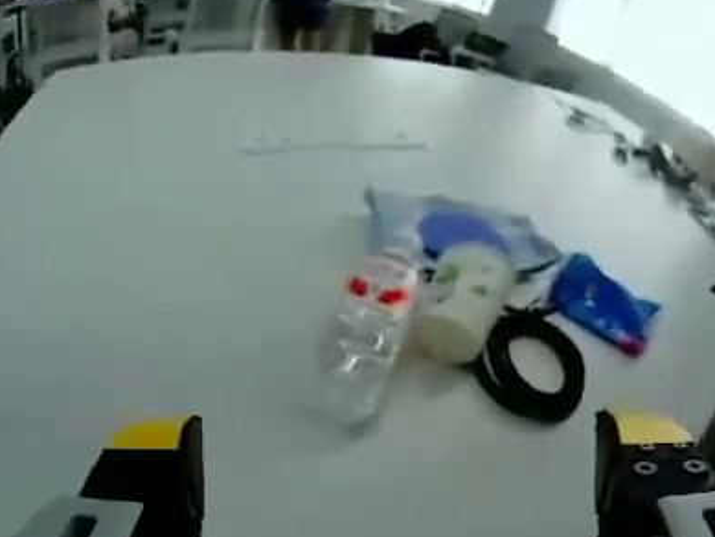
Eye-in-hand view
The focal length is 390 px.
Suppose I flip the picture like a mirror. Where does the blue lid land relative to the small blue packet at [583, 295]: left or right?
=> right
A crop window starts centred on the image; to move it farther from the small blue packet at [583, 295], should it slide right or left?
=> left
